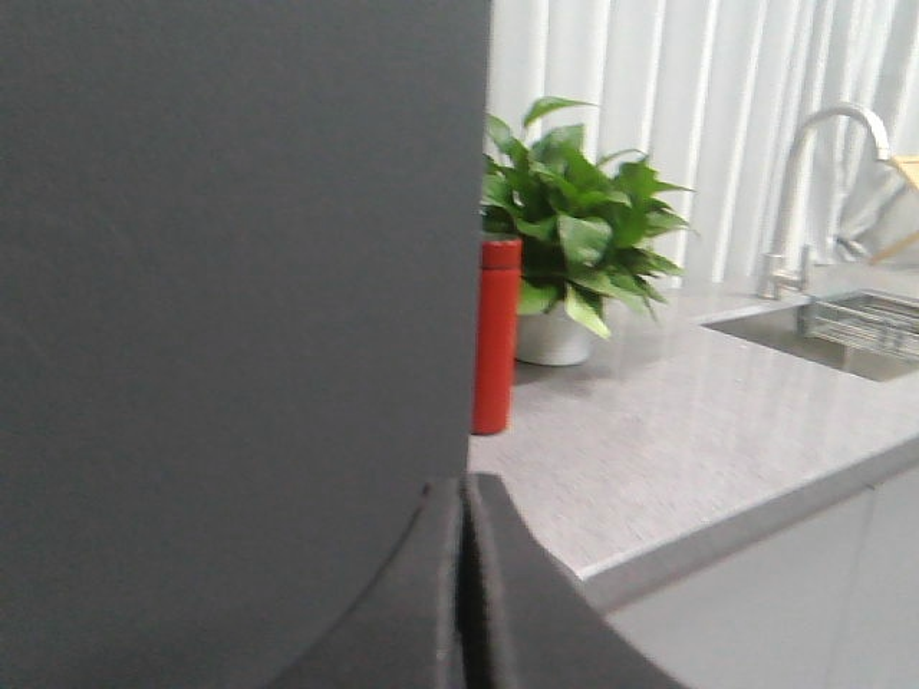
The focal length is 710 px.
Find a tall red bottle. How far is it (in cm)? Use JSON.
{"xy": [496, 338], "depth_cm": 79.1}
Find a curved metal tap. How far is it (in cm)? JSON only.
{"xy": [789, 205], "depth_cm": 152.4}
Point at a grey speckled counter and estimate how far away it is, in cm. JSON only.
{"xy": [689, 447], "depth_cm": 82.0}
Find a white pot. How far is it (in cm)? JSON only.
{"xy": [553, 339], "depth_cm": 102.0}
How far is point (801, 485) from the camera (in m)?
0.76
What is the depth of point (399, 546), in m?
0.09
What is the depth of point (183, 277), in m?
0.29
